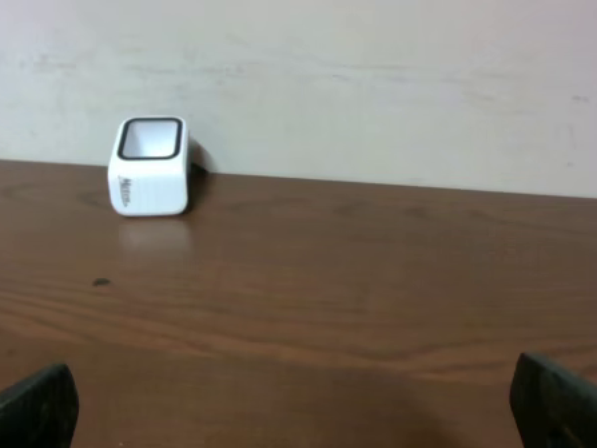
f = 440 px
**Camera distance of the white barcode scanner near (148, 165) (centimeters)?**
It's roughly 47.8 cm from the lens.

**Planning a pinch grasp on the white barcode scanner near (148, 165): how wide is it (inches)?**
The white barcode scanner near (148, 165): about 3.4 in.

